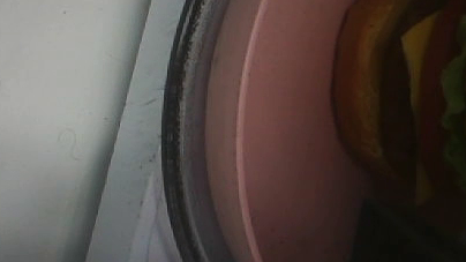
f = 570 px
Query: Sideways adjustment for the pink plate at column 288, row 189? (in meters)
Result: right 0.066 meters
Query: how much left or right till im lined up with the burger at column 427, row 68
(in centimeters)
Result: right 11.1 centimeters
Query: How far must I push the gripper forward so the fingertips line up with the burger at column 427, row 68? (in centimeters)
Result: ~11.1 centimeters
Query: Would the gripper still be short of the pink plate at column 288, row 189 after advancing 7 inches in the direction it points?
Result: nope
